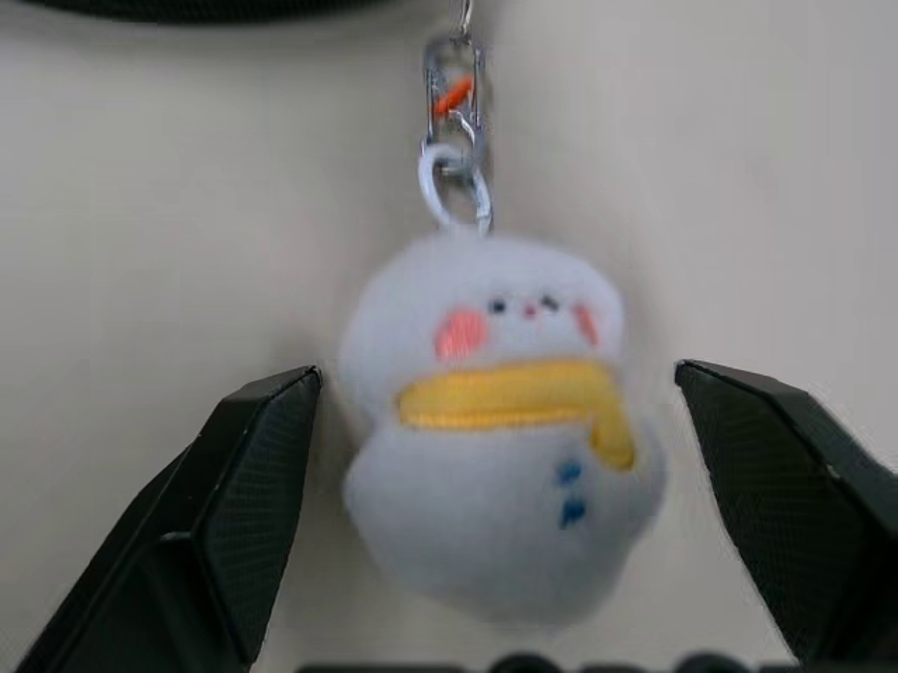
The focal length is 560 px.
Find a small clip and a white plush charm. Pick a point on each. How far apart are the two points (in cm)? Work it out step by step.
Small clip: at (458, 93), depth ≈ 11.7 cm
White plush charm: at (491, 463), depth ≈ 8.0 cm
Difference in the image plane ≈ 7.0 cm
Depth difference = 11.7 - 8.0 = 3.7 cm
Distance = √(difference in the image plane² + depth difference²) = √(7.0² + 3.7²) = 7.9 cm
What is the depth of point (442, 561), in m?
0.077
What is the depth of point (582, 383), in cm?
9.0
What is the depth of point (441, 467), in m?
0.078
